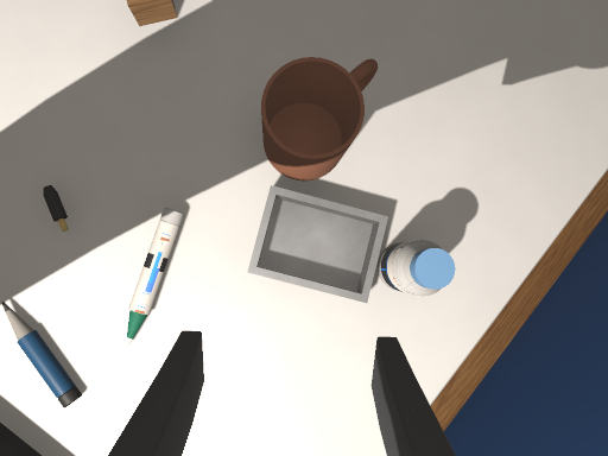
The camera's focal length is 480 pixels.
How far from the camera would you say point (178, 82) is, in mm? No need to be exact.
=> Close to 435 mm.
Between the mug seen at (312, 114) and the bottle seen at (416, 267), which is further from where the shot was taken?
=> The mug is farther.
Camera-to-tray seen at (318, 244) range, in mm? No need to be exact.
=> Estimated at 431 mm.
